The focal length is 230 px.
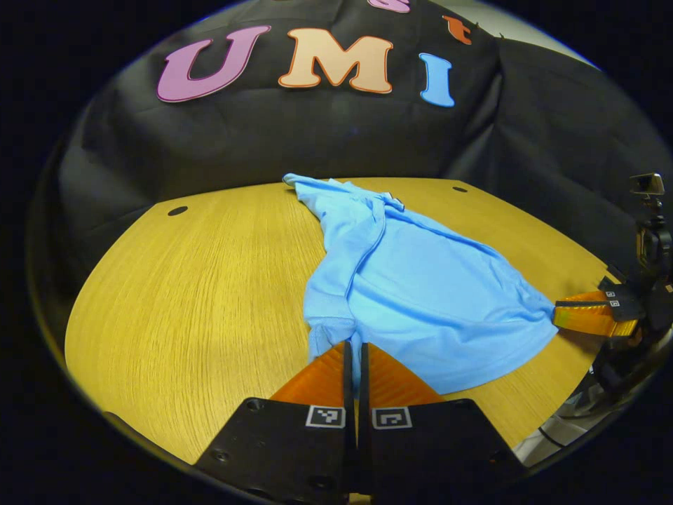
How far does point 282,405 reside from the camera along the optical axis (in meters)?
0.069

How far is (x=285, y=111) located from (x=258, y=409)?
65.3 centimetres

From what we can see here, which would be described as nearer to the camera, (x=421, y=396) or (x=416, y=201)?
(x=421, y=396)

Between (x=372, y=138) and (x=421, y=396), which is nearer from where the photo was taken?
(x=421, y=396)

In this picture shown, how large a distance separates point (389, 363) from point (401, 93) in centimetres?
75.9

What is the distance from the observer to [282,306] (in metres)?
0.209

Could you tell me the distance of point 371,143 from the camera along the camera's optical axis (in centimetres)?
60.5

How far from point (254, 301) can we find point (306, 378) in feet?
0.444

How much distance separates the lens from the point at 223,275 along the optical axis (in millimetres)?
249

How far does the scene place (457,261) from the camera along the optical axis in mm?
262

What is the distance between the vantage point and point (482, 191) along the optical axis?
2.049 feet

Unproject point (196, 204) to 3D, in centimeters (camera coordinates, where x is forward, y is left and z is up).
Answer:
(48.7, 36.4, 14.0)

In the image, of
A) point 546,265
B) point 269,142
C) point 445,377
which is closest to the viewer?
point 445,377

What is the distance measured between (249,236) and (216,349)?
0.709ft

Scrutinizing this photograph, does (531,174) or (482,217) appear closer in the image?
(482,217)

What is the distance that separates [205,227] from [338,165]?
43.2cm

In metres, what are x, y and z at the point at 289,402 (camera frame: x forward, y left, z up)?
(0.070, 0.021, -0.069)

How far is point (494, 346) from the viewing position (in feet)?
0.482

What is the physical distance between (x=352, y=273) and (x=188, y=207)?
0.488 metres

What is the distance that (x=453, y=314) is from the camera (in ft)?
0.616

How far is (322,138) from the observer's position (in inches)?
22.04

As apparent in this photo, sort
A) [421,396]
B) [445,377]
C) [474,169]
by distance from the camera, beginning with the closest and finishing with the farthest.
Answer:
[421,396] → [445,377] → [474,169]

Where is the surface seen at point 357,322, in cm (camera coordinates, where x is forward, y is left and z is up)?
(18.0, -1.7, -6.7)
